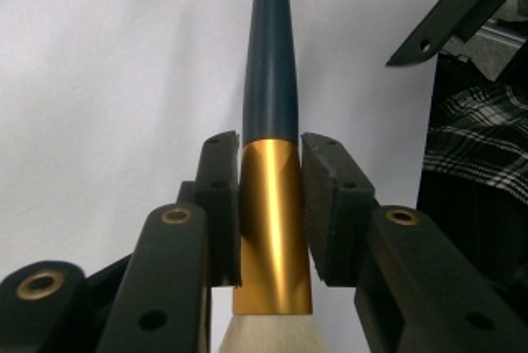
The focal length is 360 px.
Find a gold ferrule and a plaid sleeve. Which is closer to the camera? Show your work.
Gold ferrule: pixel (274, 293), depth ≈ 8.2 cm
Plaid sleeve: pixel (499, 145), depth ≈ 21.1 cm
Depths: 8.2 < 21.1
Closer: gold ferrule
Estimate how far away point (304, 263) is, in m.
0.086
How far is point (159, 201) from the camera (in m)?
0.183
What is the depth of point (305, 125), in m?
0.208
